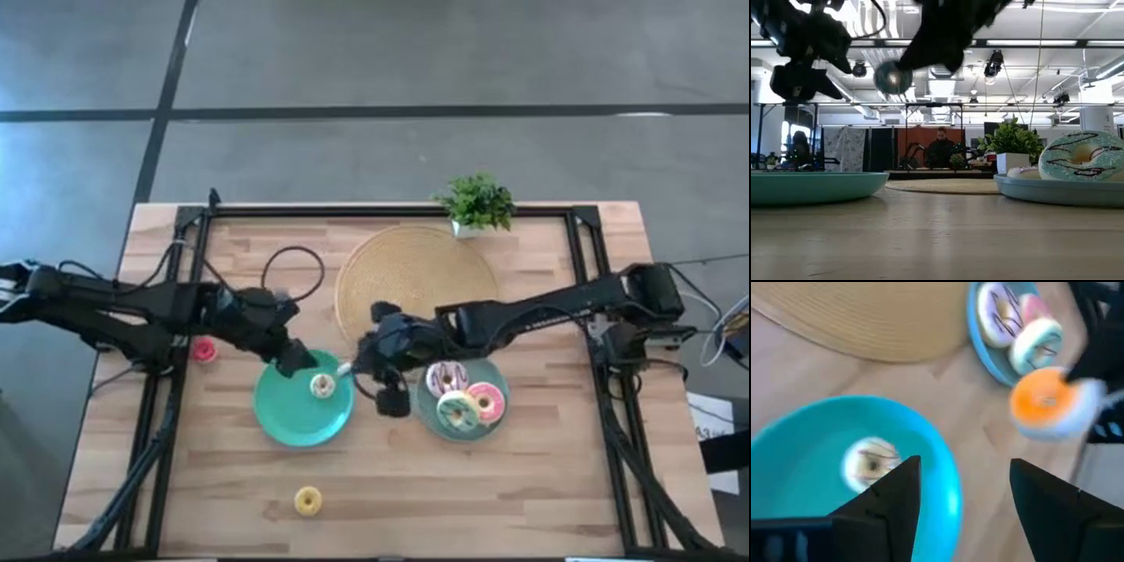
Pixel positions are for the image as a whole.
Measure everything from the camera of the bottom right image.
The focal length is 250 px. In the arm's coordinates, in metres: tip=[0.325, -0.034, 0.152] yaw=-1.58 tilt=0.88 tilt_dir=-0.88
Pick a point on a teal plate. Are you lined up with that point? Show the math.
Teal plate: pixel (788, 450)
Spot straight below the gripper: (854, 467)
Gap right in the picture ≈ -0.044 m
Gap up in the picture ≈ 0.013 m
Picture right, in the arm's axes = (cos(yaw), sin(yaw)) = (cos(-1.58), sin(-1.58)) = (-0.009, -1.000)
Picture up, in the arm's axes = (-sin(yaw), cos(yaw)) = (1.000, -0.009)
Move = gap right * picture right + gap up * picture up = -0.044 * (-0.009, -1.000) + 0.013 * (1.000, -0.009) = (0.013, 0.044) m
New position = tip + move = (0.325, -0.034) + (0.013, 0.044) = (0.338, 0.010) m
Distance to move = sqrt(0.013^2 + 0.044^2) = 0.046 m
Lined up (within 0.02 m)? 0.046 >= 0.02, so no
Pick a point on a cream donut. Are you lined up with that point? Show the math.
Cream donut: pixel (871, 462)
Spot straight below the gripper: (854, 467)
Gap right in the picture ≈ 0.014 m
Gap up in the picture ≈ 0.004 m
Picture right, in the arm's axes = (cos(yaw), sin(yaw)) = (cos(-1.58), sin(-1.58)) = (-0.009, -1.000)
Picture up, in the arm's axes = (-sin(yaw), cos(yaw)) = (1.000, -0.009)
Move = gap right * picture right + gap up * picture up = 0.014 * (-0.009, -1.000) + 0.004 * (1.000, -0.009) = (0.004, -0.014) m
New position = tip + move = (0.325, -0.034) + (0.004, -0.014) = (0.329, -0.048) m
Distance to move = sqrt(0.004^2 + (-0.014)^2) = 0.015 m
Lined up (within 0.02 m)? 0.015 < 0.02, so yes
